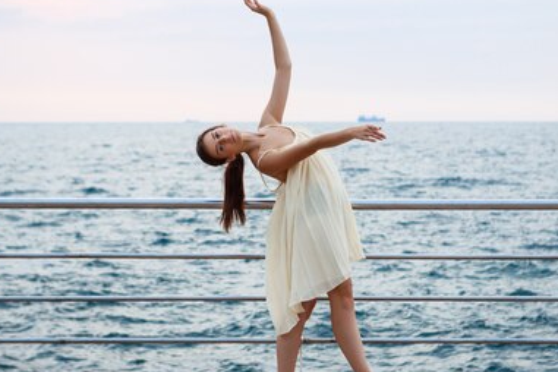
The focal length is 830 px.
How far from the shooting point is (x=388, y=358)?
1110cm

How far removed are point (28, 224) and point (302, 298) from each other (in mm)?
25756

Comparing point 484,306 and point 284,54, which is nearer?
point 284,54

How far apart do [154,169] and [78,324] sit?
35.8 m

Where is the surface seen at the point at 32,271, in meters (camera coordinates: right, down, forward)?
(-5.21, 1.82, 18.05)

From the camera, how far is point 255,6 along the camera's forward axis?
3.91 meters

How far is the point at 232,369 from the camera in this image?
431 inches

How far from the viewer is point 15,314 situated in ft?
49.0

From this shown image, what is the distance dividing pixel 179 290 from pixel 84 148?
60.6 m

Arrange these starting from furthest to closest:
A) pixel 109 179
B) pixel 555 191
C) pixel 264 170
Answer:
pixel 109 179
pixel 555 191
pixel 264 170

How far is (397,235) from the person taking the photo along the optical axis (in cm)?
2261

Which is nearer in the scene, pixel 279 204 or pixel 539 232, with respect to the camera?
pixel 279 204

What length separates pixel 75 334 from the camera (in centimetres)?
1310

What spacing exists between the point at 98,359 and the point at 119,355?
1.07ft

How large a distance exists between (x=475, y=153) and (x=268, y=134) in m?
58.9

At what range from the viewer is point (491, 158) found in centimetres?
5364

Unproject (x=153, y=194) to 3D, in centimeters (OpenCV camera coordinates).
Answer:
(-518, 33, 3470)

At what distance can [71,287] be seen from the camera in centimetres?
1654

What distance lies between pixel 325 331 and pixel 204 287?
12.7 ft

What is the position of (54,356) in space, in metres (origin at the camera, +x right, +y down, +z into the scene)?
(-3.21, 2.44, 12.20)

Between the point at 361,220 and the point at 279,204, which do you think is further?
the point at 361,220

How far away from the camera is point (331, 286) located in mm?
3637

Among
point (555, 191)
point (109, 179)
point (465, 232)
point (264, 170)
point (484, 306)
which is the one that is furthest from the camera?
point (109, 179)
